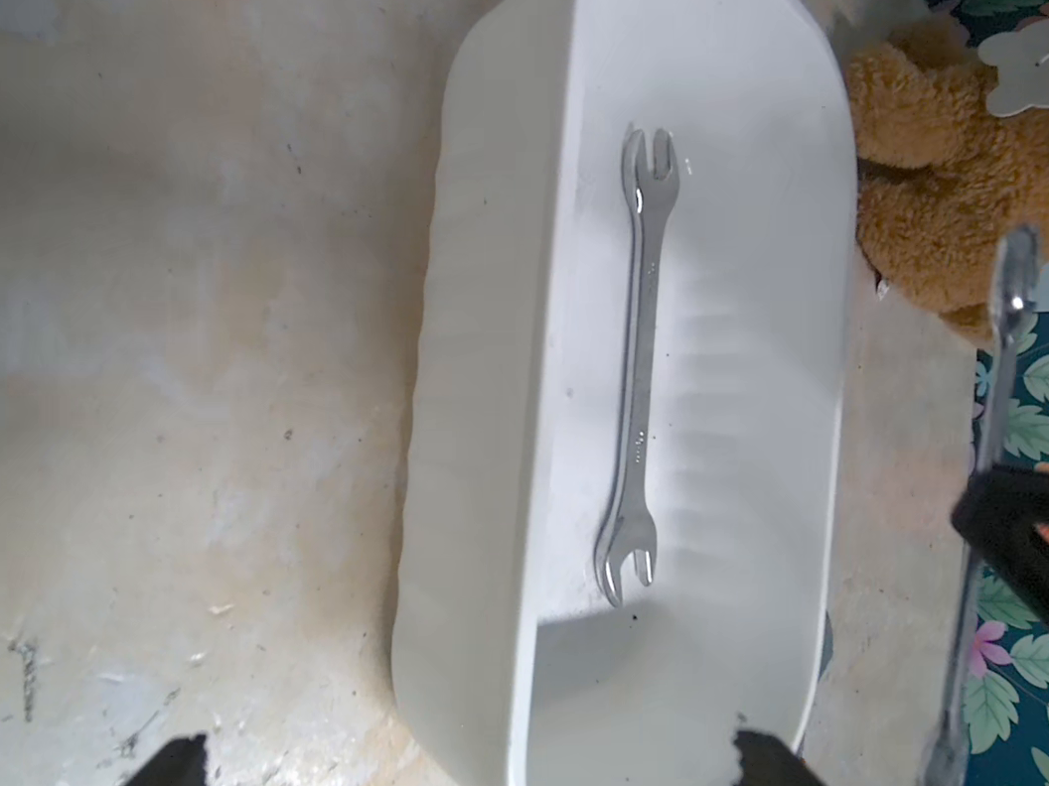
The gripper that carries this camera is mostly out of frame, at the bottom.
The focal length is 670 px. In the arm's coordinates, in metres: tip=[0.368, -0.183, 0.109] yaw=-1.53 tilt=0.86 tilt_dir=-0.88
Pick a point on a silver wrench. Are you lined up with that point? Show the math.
Silver wrench: pixel (651, 183)
Where the gripper would land if it went straight down: (237, 610)
Error right in the image ≈ 0.152 m
Error up in the image ≈ 0.126 m
Image right, in the arm's axes = (cos(yaw), sin(yaw)) = (cos(-1.53), sin(-1.53)) = (0.041, -0.999)
Image up, in the arm's axes = (-sin(yaw), cos(yaw)) = (0.999, 0.041)
Move = error right × image right + error up × image up = 0.152 × (0.041, -0.999) + 0.126 × (0.999, 0.041) = (0.132, -0.147) m
Target = tip + move = (0.368, -0.183) + (0.132, -0.147) = (0.500, -0.330) m
Length of the move = √(0.132² + (-0.147)²) = 0.198 m
Lined up (within 0.02 m)? 0.198 ≥ 0.02, so no
